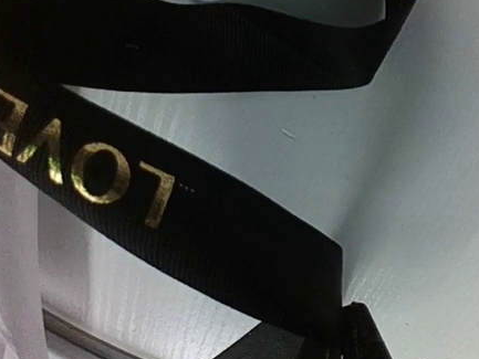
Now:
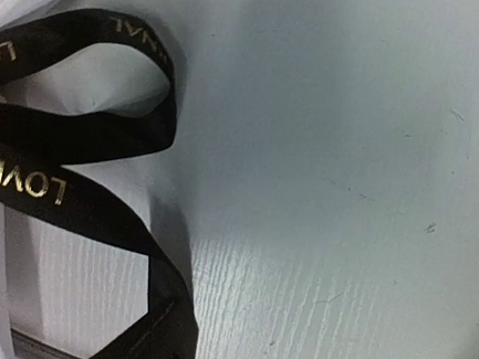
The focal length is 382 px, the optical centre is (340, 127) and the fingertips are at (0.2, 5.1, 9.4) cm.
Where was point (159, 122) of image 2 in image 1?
[364, 42]
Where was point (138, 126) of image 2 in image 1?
[324, 42]
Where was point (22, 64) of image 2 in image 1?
out of view
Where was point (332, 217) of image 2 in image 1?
out of view
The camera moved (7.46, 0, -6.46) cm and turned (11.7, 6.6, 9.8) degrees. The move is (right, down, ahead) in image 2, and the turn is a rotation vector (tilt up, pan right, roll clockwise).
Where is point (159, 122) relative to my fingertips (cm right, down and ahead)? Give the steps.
In image 1: (364, 42)
Lens distortion: too large to triangulate
Estimated depth ≈ 16.4 cm
Right of the camera ≈ -8.4 cm
Down from the camera ≈ -0.2 cm
From the fingertips = (right, down, depth) - fingertips = (-8.4, -0.2, 16.4) - (0.2, 5.1, 9.4) = (-8.6, -5.3, 7.0) cm
Between the fingers? no
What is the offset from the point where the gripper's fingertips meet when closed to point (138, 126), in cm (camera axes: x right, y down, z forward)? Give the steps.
In image 1: (324, 42)
Lens distortion: too large to triangulate
Estimated depth ≈ 16.0 cm
Right of the camera ≈ -9.3 cm
Down from the camera ≈ -0.1 cm
From the fingertips = (right, down, depth) - fingertips = (-9.3, -0.1, 16.0) - (0.2, 5.1, 9.4) = (-9.5, -5.2, 6.6) cm
Between the fingers? no
